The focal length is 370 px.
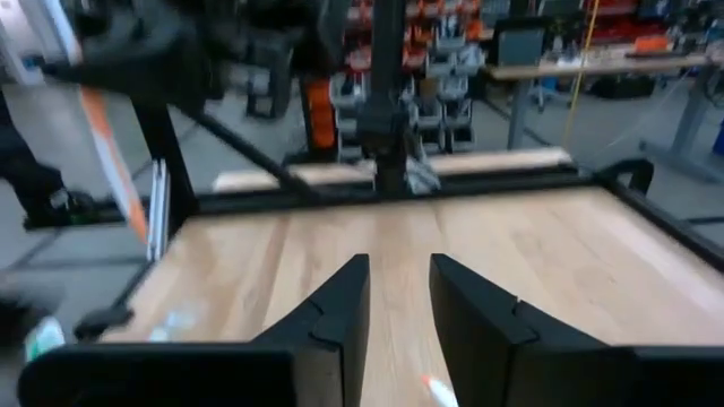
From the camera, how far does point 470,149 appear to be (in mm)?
2381

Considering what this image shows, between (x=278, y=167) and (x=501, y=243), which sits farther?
(x=278, y=167)

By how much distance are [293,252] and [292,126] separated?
248.6 cm

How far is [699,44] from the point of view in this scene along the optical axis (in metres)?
2.133

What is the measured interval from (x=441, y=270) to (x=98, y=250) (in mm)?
2446

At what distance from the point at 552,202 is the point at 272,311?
0.466 m

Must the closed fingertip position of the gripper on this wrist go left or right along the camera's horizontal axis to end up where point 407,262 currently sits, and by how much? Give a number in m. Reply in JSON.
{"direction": "right", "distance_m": 0.048}

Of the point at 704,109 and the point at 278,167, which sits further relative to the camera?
the point at 704,109

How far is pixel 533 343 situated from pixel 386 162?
570 millimetres

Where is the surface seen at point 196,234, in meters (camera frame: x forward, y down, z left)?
(0.590, 0.047, 0.270)

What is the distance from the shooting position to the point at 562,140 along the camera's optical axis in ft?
9.673

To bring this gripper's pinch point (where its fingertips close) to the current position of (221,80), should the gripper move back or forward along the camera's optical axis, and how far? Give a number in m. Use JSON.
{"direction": "forward", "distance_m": 0.147}

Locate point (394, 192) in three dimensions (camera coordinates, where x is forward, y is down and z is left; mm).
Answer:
(633, -22, -52)

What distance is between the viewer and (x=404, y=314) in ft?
1.342

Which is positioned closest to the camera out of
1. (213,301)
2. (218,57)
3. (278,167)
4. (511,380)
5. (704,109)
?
(511,380)

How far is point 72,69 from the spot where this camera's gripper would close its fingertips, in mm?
215

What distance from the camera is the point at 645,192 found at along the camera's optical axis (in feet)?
2.067

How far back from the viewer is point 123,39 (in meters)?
0.231

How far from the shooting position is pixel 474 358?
74mm

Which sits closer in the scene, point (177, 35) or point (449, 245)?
point (177, 35)

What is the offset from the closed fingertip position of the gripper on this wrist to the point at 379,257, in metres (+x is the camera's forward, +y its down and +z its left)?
(0.396, 0.053, -0.011)

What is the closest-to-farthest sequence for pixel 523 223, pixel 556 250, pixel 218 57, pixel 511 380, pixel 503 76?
pixel 511 380, pixel 218 57, pixel 556 250, pixel 523 223, pixel 503 76

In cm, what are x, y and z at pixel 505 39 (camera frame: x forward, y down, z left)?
(197.5, -90.2, -76.5)

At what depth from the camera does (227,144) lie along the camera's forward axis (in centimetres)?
57.1

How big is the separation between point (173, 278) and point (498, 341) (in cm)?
52.0

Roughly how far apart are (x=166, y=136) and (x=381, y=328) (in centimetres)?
43.8

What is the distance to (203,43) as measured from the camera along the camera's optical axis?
243 mm
